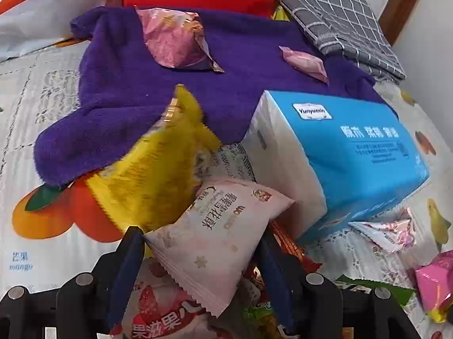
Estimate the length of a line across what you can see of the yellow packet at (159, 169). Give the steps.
Actual span ≈ 7.8 cm
Opposite edges: (112, 220), (203, 124)
Span in the image = √((203 − 112)² + (220 − 124)²) = 132 px
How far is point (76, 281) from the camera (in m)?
0.070
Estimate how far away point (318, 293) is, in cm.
6.6
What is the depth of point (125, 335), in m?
0.088
